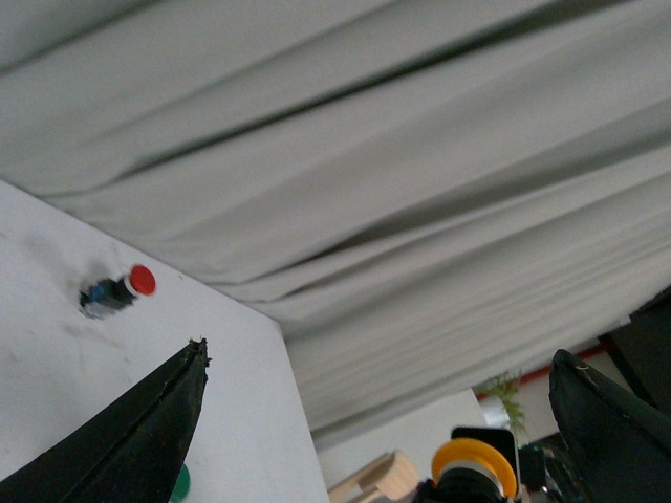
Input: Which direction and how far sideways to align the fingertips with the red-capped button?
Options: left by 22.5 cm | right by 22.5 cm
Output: left by 22.5 cm
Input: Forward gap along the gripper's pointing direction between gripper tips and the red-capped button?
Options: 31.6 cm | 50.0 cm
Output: 31.6 cm
